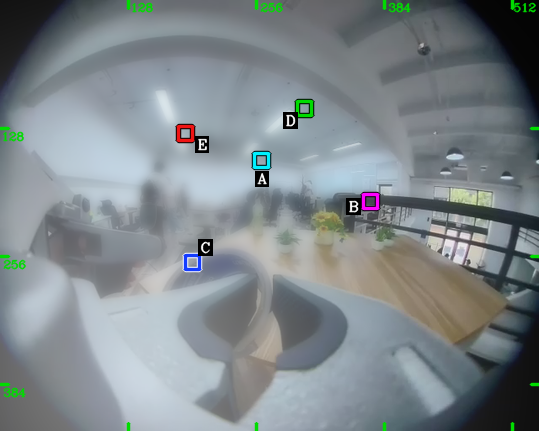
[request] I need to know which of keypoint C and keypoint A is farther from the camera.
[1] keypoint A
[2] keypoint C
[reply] [1] keypoint A
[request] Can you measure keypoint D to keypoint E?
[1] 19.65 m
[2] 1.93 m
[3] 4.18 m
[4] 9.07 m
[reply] [3] 4.18 m
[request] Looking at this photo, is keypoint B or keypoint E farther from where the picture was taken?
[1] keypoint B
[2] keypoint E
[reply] [2] keypoint E
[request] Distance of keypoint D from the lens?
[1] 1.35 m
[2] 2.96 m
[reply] [2] 2.96 m
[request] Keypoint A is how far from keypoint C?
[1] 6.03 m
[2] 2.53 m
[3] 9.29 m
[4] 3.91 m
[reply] [1] 6.03 m
